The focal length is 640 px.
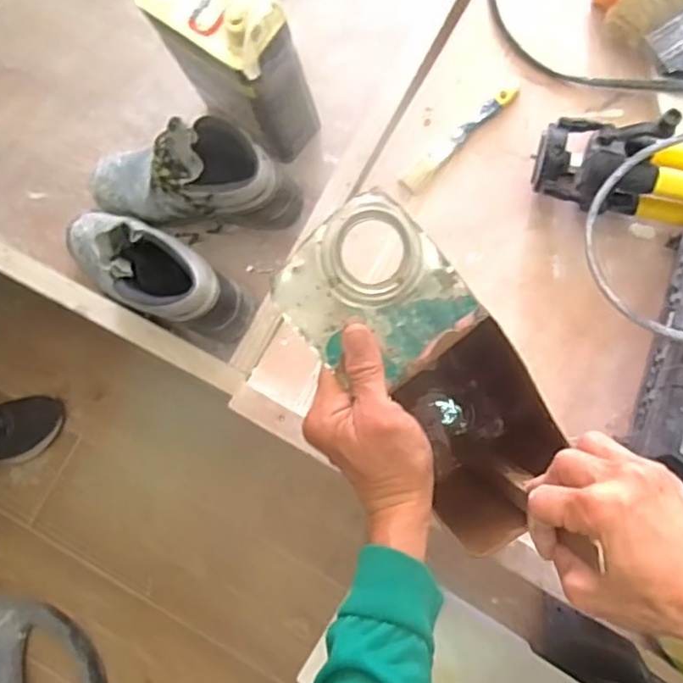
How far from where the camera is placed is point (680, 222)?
26.09 inches

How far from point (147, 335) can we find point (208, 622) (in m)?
0.62

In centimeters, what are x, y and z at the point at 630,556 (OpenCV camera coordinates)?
(14.8, 11.0, 31.8)

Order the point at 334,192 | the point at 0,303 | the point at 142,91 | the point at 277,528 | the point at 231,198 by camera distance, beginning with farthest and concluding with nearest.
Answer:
1. the point at 0,303
2. the point at 277,528
3. the point at 142,91
4. the point at 334,192
5. the point at 231,198

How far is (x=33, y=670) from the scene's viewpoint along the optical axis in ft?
4.00

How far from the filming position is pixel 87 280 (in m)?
0.93

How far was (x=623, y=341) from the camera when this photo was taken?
0.66 m

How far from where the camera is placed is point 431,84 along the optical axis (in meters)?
0.76

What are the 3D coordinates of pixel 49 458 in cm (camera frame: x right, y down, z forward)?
(-56.8, 22.9, 130.3)

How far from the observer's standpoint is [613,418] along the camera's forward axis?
25.83 inches

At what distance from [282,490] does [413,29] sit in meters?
0.82

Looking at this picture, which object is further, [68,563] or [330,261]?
[68,563]

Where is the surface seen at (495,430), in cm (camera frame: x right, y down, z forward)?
(15.8, 9.1, 64.6)

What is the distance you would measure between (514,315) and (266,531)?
72.9cm

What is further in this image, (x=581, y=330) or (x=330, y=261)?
(x=581, y=330)

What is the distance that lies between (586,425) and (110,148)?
0.79m

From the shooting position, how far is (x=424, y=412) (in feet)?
2.33

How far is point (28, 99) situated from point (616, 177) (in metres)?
0.90

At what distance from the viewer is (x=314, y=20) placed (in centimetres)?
98.9

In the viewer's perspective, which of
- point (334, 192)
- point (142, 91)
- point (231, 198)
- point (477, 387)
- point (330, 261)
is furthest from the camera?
point (142, 91)

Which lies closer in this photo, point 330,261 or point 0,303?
point 330,261

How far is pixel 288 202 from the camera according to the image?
2.913 ft

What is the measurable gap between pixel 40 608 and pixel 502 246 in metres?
1.10
